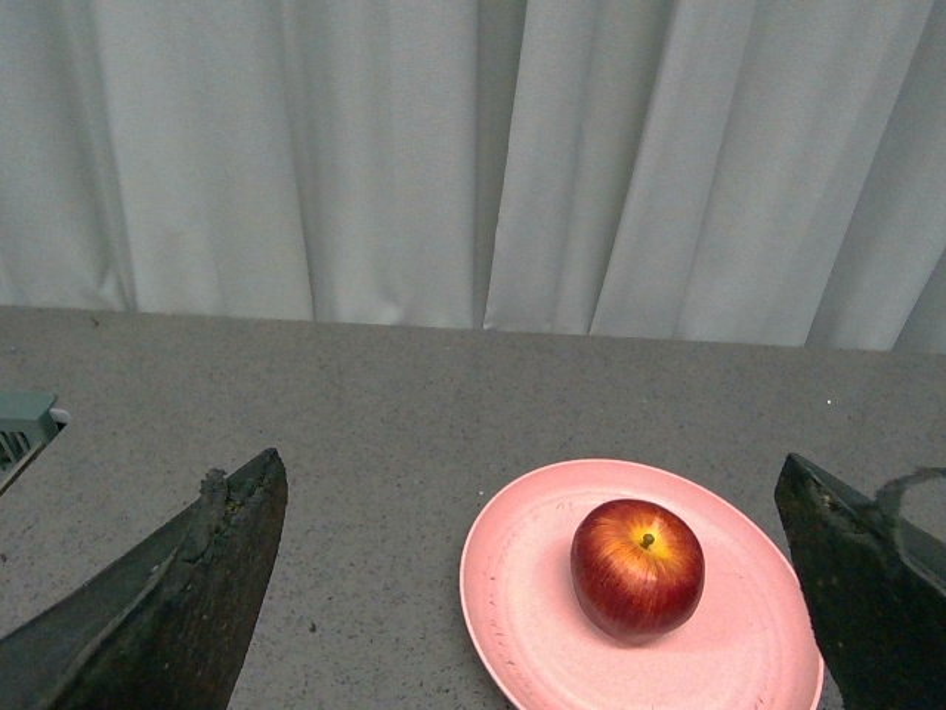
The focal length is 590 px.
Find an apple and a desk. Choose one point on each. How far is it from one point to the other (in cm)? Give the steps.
Apple: pixel (636, 567), depth: about 33.6 cm
Desk: pixel (354, 431), depth: about 53.0 cm
Difference in the image plane: about 20.7 cm
Depth difference = 53.0 - 33.6 = 19.4 cm
Total distance = sqrt(difference in the image plane^2 + depth difference^2) = sqrt(20.7^2 + 19.4^2) = 28.4 cm
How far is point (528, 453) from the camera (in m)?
0.52
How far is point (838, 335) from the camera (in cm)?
72.4
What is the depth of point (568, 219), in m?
0.62
